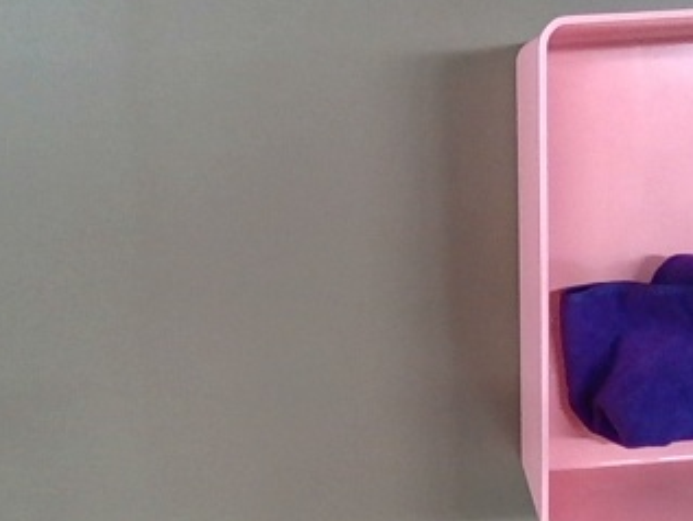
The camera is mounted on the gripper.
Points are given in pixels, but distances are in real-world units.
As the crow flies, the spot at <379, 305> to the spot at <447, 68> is 16.2 centimeters.
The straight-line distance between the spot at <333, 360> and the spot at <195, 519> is 16.1 centimeters.
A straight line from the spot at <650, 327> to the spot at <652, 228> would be 6.9 centimeters long.
